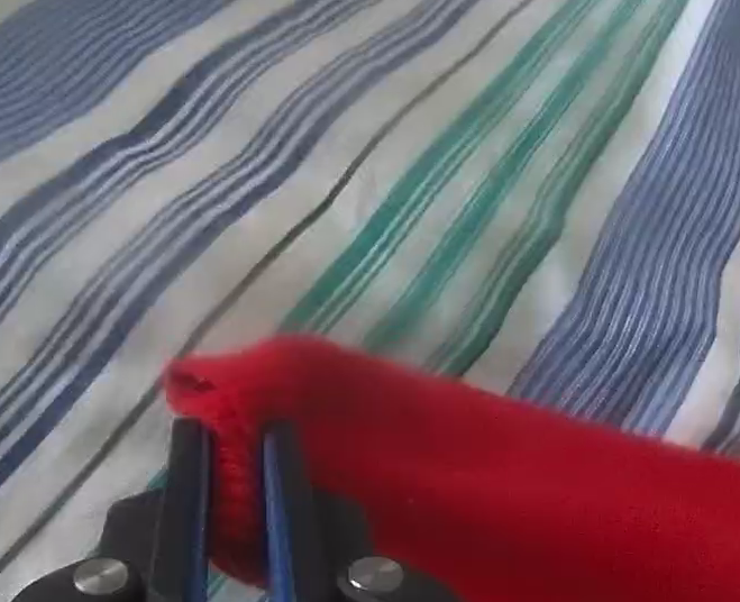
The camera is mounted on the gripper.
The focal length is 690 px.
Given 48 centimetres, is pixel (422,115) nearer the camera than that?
Yes.
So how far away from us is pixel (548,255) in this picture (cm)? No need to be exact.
About 21 centimetres.
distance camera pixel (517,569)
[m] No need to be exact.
The depth is 0.15 metres.
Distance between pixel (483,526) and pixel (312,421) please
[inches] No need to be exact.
It comes to 2 inches.
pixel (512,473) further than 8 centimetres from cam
Yes.
